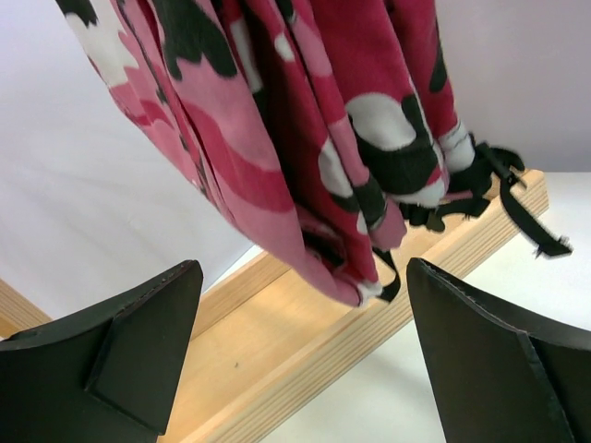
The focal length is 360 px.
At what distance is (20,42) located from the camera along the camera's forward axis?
1.613 ft

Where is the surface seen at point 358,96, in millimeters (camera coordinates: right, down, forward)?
(21, -44, 127)

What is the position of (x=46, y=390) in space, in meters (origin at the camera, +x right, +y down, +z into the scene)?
(-0.044, 0.030, 0.063)

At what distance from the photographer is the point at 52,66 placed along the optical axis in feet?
1.691

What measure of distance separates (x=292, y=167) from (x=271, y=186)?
0.76 inches

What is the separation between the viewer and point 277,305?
0.521 metres

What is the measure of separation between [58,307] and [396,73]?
620 mm

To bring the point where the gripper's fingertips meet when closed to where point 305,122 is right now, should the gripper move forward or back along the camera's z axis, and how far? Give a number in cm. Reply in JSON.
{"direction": "back", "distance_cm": 3.2}

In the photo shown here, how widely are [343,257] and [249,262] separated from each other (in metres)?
0.423

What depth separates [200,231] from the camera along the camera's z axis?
67.7 centimetres

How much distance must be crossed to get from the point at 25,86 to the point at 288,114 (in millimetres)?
562

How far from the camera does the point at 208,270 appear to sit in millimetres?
695

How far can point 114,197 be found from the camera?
58.2 centimetres

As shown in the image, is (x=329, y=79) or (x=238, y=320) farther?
(x=238, y=320)

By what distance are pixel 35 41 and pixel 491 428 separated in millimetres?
662

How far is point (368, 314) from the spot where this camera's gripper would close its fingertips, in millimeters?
250

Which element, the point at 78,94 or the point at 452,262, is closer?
the point at 452,262

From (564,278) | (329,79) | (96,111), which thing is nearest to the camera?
(329,79)

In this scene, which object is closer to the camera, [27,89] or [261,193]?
[261,193]

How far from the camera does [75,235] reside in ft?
1.821

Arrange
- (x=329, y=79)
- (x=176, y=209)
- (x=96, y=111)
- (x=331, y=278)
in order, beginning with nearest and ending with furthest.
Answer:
(x=329, y=79) < (x=331, y=278) < (x=96, y=111) < (x=176, y=209)

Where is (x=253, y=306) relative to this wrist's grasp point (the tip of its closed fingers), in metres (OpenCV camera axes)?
(-0.071, 0.109, 0.394)

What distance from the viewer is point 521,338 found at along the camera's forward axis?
0.071m

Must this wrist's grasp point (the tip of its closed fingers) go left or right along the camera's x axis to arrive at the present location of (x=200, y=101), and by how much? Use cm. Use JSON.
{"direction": "left", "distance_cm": 3.1}

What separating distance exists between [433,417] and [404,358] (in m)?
0.066

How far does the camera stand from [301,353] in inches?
14.43

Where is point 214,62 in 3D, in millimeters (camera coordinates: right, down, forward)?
(-23, -44, 98)
